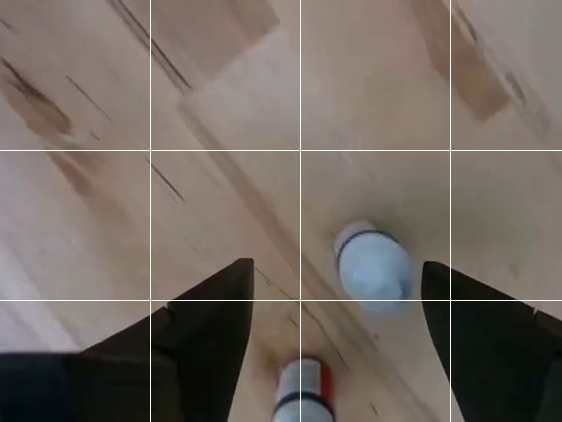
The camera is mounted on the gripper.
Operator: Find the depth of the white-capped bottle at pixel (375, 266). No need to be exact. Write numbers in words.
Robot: Eight centimetres.
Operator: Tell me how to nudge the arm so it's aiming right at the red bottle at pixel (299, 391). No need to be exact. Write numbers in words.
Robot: Left: one centimetre and down: three centimetres.
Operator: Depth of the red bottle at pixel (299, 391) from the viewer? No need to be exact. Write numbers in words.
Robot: Eleven centimetres.
